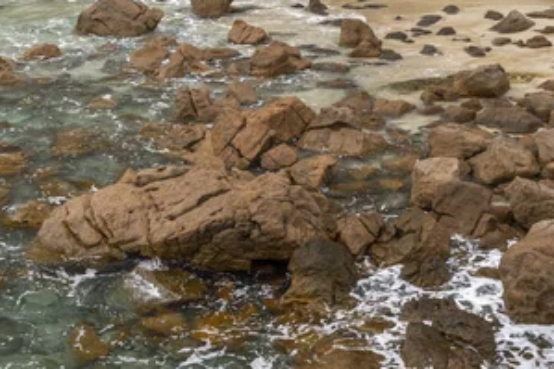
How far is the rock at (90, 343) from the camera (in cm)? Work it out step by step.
Opposite edges: (70, 344), (108, 344)
Physical size ≈ 24.5 cm
Apparent size = 108 - 70 = 38 px
Focal length ≈ 820 px
Depth = focal length × physical size / apparent size = 820 × 24.5 / 38 = 528.7 cm
